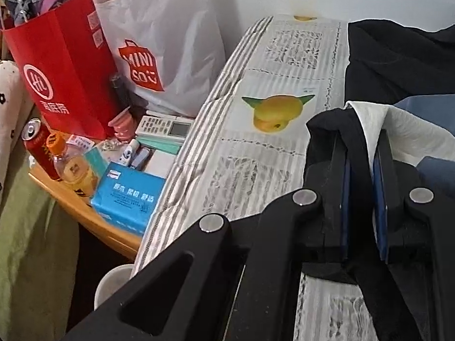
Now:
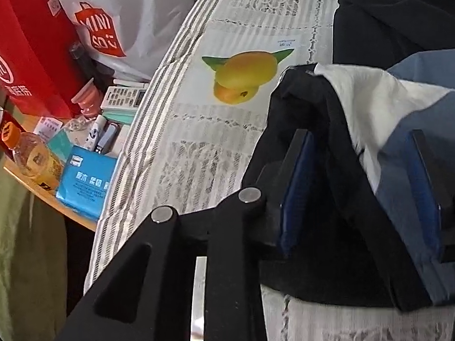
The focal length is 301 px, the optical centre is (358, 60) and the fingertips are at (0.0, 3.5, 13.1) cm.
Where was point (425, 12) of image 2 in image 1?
[415, 69]
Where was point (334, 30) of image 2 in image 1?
[345, 81]
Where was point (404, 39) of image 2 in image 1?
[398, 89]
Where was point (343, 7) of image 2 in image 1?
[352, 64]
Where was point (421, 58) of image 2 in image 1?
[412, 101]
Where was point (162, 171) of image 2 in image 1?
[212, 177]
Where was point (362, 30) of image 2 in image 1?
[366, 82]
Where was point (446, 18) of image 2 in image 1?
[432, 73]
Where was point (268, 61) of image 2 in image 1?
[295, 103]
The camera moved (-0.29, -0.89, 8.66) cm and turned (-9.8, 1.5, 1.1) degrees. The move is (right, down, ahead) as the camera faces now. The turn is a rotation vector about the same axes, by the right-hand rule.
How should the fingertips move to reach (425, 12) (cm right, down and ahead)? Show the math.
In image 1: (415, 69)
Lens distortion: small
Corrected for the turn = (415, 69) rotated by (9.8, -1.5, -1.1) degrees = (407, 16)
Parallax in x = 407 - 425 = -18 px
Pixels from centre = 407 - 358 = 49 px
Depth = (focal length * move right - pixels from centre * move ahead) / parallax = (301 * (-0.29) - 49 * 8.66) / (-18) = (-87.29 - 424.34) / (-18) = -511.63 / (-18) = 28.4 cm
Right of the camera ~ 6.5 cm
Down from the camera ~ -4.6 cm
Offset = (right, down, depth) - fingertips = (6.5, -4.6, 28.4) - (0.0, 3.5, 13.1) = (6.5, -8.1, 15.3) cm
Between the fingers? no
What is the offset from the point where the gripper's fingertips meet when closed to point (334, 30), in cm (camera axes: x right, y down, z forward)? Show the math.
In image 1: (345, 81)
Lens distortion: small
Corrected for the turn = (345, 81) rotated by (9.8, -1.5, -1.1) degrees = (337, 30)
Parallax in x = 337 - 334 = 3 px, too small to triangulate
Depth by eye ~ 28.8 cm
Right of the camera ~ -2.4 cm
Down from the camera ~ -3.0 cm
Offset = (right, down, depth) - fingertips = (-2.4, -3.0, 28.8) - (0.0, 3.5, 13.1) = (-2.4, -6.5, 15.7) cm
Between the fingers? no
